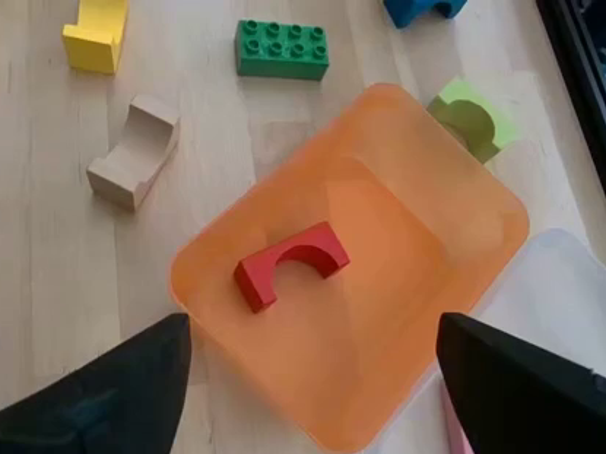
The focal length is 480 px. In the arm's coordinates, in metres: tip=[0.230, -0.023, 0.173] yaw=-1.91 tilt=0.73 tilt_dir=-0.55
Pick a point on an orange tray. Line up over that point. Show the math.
Orange tray: pixel (387, 278)
Going straight down, the gripper lands at: (231, 398)
Error right in the picture ≈ 0.103 m
Error up in the picture ≈ 0.080 m
Picture right, in the arm's axes = (cos(yaw), sin(yaw)) = (cos(-1.91), sin(-1.91)) = (-0.333, -0.943)
Picture up, in the arm's axes = (-sin(yaw), cos(yaw)) = (0.943, -0.333)
Move = error right × picture right + error up × picture up = 0.103 × (-0.333, -0.943) + 0.080 × (0.943, -0.333) = (0.041, -0.124) m
Goal = tip + move = (0.230, -0.023) + (0.041, -0.124) = (0.271, -0.147) m
Distance to move = √(0.041² + (-0.124)²) = 0.131 m
Lined up to begin with (within 0.02 m)? 0.131 ≥ 0.02, so no
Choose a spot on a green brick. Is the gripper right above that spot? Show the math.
Green brick: pixel (284, 48)
Going straight down, the gripper lands at: (231, 398)
Error right in the picture ≈ 0.026 m
Error up in the picture ≈ 0.232 m
Picture right, in the arm's axes = (cos(yaw), sin(yaw)) = (cos(-1.91), sin(-1.91)) = (-0.333, -0.943)
Picture up, in the arm's axes = (-sin(yaw), cos(yaw)) = (0.943, -0.333)
Move = error right × picture right + error up × picture up = 0.026 × (-0.333, -0.943) + 0.232 × (0.943, -0.333) = (0.210, -0.102) m
Goal = tip + move = (0.230, -0.023) + (0.210, -0.102) = (0.440, -0.125) m
Distance to move = √(0.210² + (-0.102)²) = 0.233 m
Lined up (within 0.02 m)? 0.233 ≥ 0.02, so no
